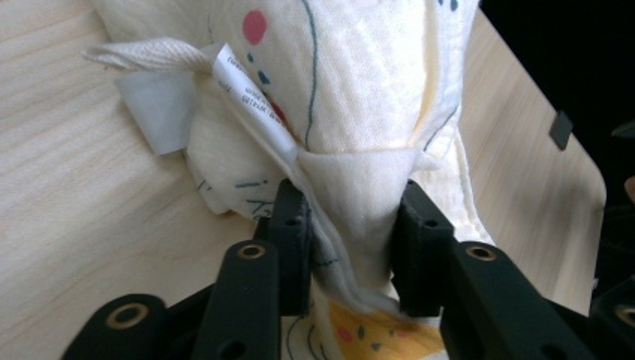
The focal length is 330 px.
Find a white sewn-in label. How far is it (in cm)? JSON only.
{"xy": [250, 102], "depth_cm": 8.3}
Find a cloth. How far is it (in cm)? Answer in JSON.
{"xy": [327, 107], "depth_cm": 7.8}
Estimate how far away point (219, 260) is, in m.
0.132
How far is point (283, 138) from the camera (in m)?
0.085
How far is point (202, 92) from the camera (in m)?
0.096
